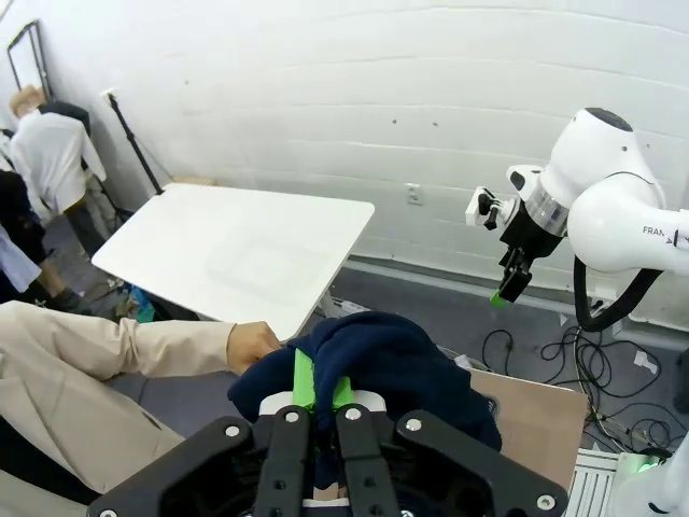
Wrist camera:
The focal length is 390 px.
the surface at <564, 298> depth from viewpoint - 1.74 m.
the surface at <370, 71> depth from viewpoint - 1.37 m.
the surface at <209, 112> depth from viewpoint - 1.88 m.
the surface at <424, 263> depth from viewpoint - 2.02 m.
the surface at <43, 80> depth from viewpoint - 2.18 m.
